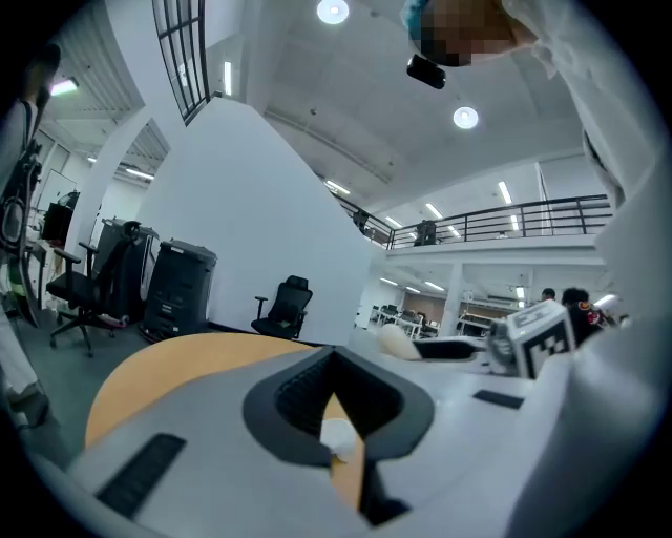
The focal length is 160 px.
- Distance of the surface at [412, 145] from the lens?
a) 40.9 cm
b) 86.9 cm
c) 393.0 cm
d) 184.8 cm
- c
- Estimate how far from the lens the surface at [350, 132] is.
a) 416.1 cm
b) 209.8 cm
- a
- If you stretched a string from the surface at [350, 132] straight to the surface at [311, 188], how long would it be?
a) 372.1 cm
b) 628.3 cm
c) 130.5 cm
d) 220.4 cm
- a
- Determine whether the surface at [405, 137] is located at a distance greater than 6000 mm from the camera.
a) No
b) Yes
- a
